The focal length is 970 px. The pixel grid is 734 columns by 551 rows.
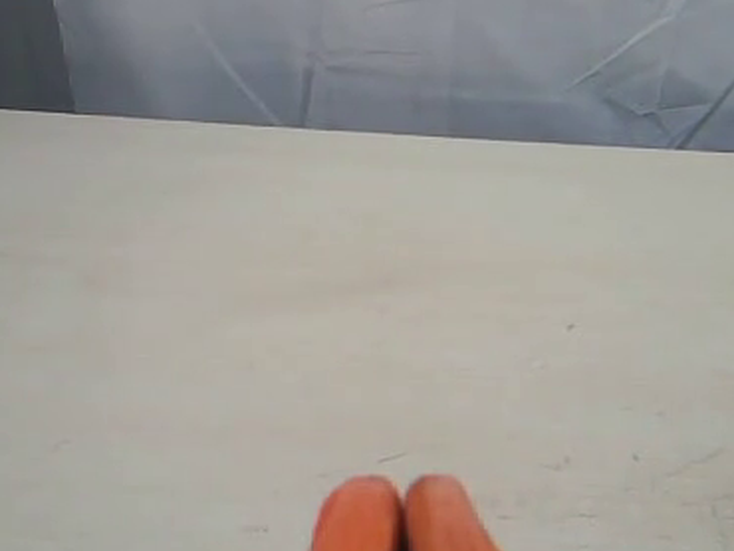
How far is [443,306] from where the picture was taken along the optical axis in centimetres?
50.9

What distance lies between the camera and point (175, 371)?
453mm

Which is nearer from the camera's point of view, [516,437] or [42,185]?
[516,437]

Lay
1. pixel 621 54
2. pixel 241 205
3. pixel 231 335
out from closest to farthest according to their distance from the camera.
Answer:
1. pixel 231 335
2. pixel 241 205
3. pixel 621 54

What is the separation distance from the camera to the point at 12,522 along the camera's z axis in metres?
0.37

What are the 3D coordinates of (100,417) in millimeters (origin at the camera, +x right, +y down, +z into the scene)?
(-115, 61, 424)

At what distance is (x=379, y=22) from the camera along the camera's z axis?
740 mm

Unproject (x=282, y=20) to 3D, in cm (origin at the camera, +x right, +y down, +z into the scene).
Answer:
(-6.4, -19.3, 75.0)

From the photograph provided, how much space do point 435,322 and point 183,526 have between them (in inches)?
6.99

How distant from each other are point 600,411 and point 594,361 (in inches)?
1.51

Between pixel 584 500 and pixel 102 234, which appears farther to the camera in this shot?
pixel 102 234

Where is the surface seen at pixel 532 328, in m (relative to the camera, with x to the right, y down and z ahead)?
(0.084, 0.027, 0.493)

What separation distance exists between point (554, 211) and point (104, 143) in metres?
0.31

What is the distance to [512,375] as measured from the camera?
1.504ft

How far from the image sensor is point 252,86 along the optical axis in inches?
30.65

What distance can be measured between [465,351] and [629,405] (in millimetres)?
82

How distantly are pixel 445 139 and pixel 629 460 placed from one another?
0.35 meters

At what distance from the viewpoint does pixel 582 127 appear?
0.76m

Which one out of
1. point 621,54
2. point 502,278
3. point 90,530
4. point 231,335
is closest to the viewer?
point 90,530

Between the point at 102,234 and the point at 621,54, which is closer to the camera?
the point at 102,234

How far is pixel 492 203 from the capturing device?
0.62 m

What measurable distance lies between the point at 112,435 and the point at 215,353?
7.0 cm

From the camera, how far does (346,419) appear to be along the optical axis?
0.43 meters
